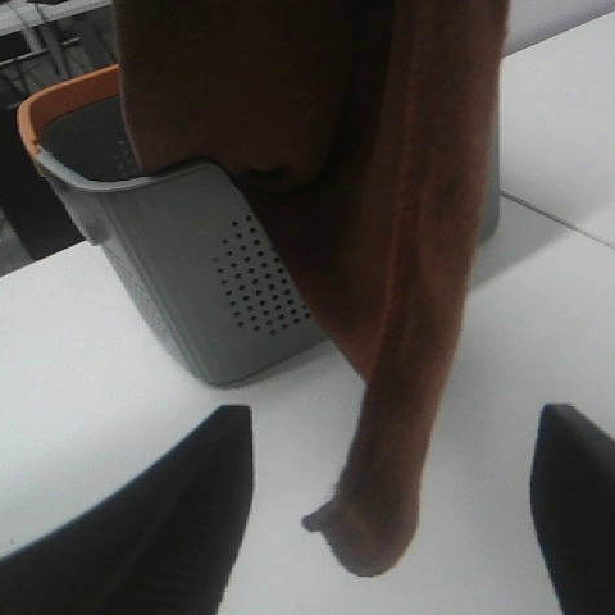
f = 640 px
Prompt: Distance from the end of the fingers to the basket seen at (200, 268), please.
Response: 29.1cm

